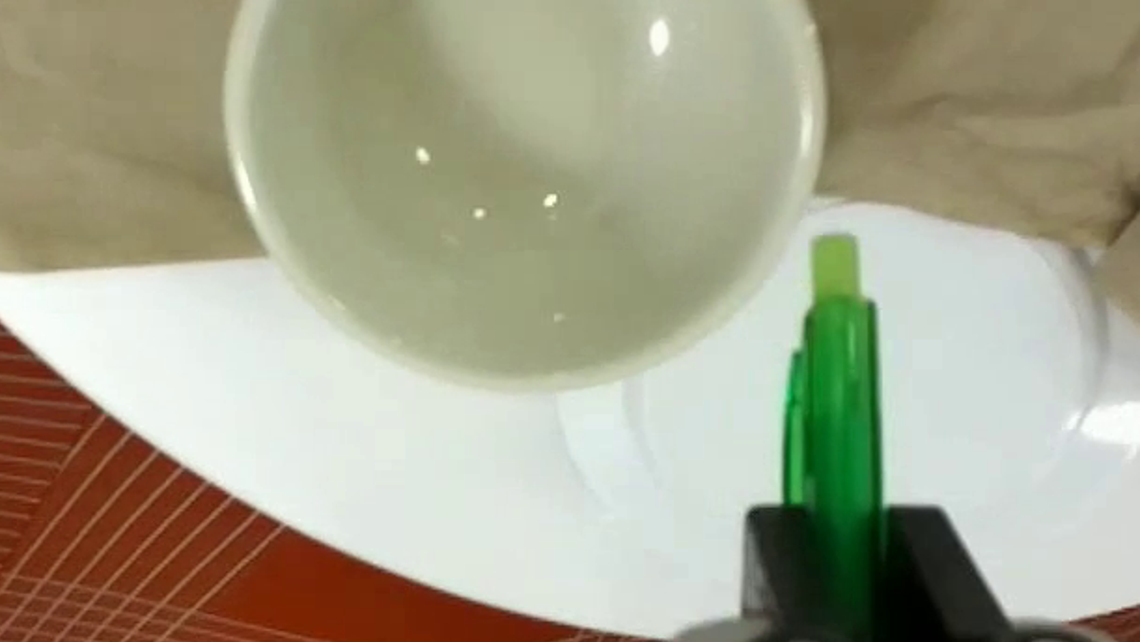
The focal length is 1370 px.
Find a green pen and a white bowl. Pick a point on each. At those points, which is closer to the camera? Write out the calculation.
Green pen: pixel (836, 381), depth ≈ 16.9 cm
White bowl: pixel (530, 68), depth ≈ 34.5 cm
Depths: 16.9 < 34.5
Answer: green pen
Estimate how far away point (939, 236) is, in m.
0.380
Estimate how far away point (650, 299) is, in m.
0.340
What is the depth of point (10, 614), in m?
0.822
